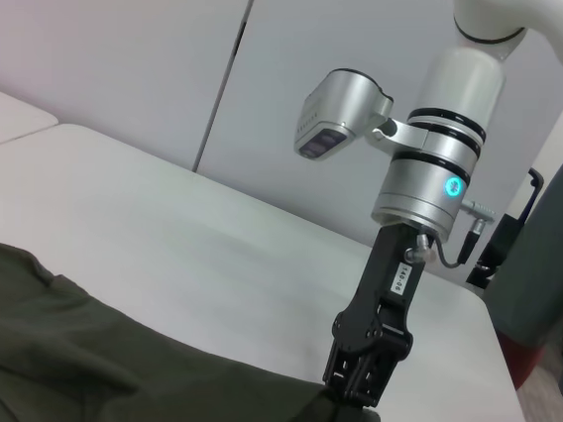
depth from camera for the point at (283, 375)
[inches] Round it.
~18 inches
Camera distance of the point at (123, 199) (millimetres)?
~644 millimetres
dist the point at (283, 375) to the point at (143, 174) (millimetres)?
~364 millimetres
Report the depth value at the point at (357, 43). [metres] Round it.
~0.72 metres
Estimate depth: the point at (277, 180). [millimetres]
~793 millimetres
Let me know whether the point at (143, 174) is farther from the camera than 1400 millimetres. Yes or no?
no
